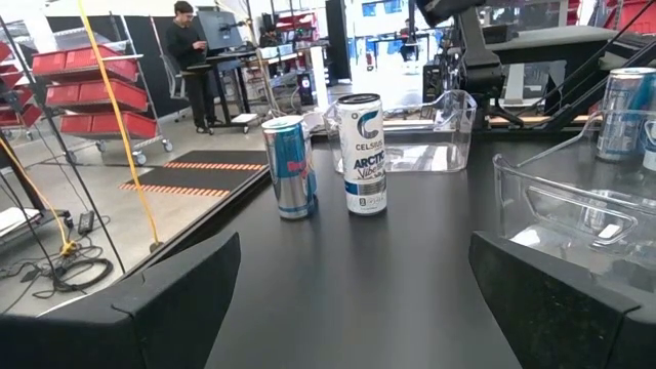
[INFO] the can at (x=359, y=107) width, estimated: 2.2 inches
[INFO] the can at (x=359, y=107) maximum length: 6.4 inches
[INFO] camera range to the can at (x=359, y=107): 16.0 inches
